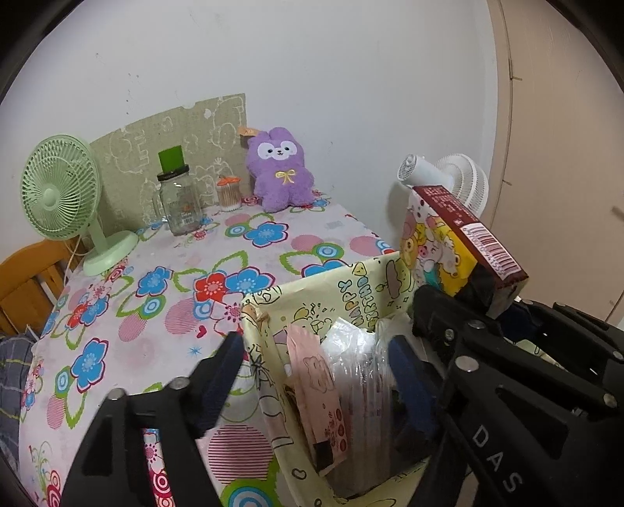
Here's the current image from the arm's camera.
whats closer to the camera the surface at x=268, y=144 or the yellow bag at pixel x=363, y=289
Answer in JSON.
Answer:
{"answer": "yellow bag at pixel x=363, y=289"}
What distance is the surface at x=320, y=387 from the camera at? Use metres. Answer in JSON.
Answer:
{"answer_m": 0.133}
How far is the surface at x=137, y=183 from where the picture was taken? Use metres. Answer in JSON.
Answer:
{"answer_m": 0.460}
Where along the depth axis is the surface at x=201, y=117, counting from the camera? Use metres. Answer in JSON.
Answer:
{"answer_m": 0.443}
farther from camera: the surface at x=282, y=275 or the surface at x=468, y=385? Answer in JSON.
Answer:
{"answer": "surface at x=282, y=275"}
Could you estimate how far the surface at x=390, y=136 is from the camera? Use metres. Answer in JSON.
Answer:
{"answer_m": 0.647}
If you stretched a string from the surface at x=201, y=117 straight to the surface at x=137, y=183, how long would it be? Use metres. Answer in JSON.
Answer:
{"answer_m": 0.232}
